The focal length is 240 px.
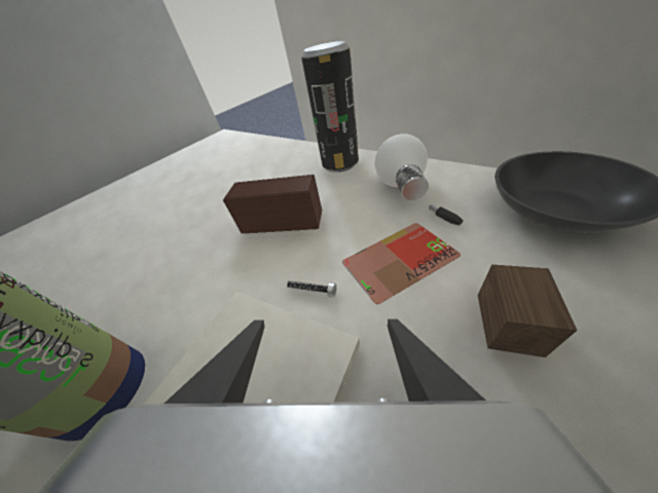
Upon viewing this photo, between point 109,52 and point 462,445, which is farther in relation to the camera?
point 109,52

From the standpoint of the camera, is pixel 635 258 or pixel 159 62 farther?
pixel 159 62

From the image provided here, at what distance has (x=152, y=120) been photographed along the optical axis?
0.487 m

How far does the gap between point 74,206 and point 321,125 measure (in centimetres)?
42.3

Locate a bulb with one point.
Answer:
(403,165)

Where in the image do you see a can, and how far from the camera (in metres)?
(332,104), 0.274 metres

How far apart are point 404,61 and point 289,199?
0.468 m

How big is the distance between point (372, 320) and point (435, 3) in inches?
21.63

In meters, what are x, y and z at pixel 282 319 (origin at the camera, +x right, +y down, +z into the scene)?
(-0.034, 0.053, 0.176)

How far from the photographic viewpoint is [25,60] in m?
0.350

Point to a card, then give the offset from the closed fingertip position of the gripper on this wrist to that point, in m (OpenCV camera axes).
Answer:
(399, 262), offset (0.061, -0.030, 0.066)

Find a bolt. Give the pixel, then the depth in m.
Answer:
(315, 288), 0.194 m

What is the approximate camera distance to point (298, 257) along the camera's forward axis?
232 mm

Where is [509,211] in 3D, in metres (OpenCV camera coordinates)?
(0.170, -0.033, 0.230)

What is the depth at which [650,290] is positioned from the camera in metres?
0.158

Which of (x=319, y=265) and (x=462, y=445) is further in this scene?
(x=319, y=265)

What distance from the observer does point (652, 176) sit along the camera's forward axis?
0.623 feet

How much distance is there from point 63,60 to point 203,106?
8.53 inches

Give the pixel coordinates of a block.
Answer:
(523, 310)

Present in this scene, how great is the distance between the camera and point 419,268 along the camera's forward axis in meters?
0.199

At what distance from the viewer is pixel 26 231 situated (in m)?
0.361

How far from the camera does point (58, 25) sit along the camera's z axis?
0.362m

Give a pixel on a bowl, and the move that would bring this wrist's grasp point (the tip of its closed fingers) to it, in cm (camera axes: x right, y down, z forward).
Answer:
(578, 191), offset (23.2, -9.5, 8.5)
